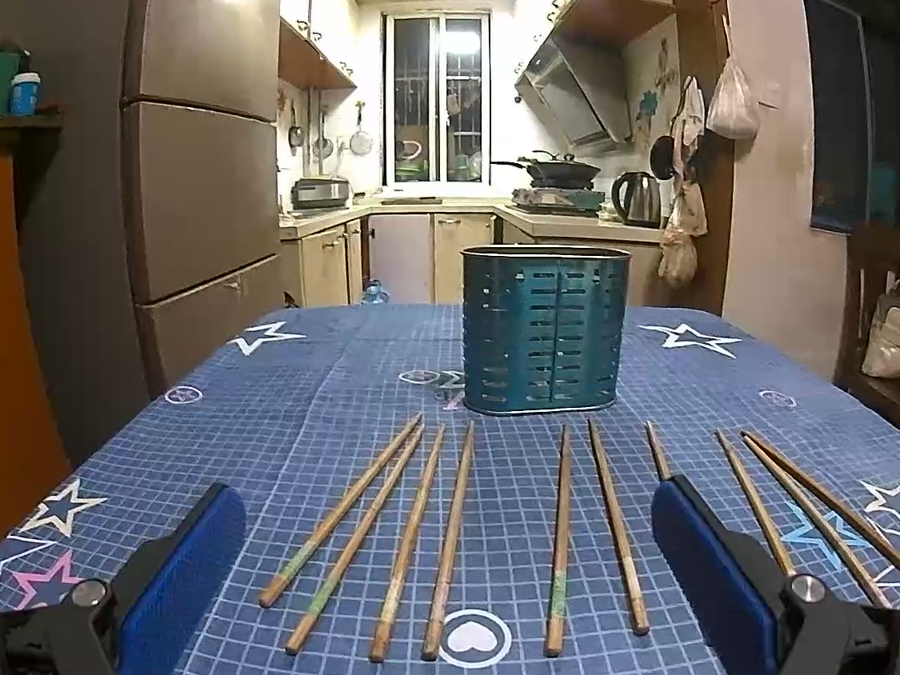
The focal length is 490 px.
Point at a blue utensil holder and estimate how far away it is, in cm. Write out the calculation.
Position in the image: (542, 309)
Edge pixels: (464, 329), (622, 329)
Span in pixels = 622 - 464 = 158 px
True span ≈ 14.1 cm
Depth = focal length × true span / span in pixels = 490 × 14.1 / 158 = 43.7 cm
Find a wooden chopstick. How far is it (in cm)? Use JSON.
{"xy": [359, 485], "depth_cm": 31.8}
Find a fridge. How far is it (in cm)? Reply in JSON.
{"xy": [133, 1], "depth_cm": 53.7}
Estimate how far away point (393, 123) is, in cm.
330.1
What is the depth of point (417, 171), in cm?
344.0
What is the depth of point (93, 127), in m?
0.616
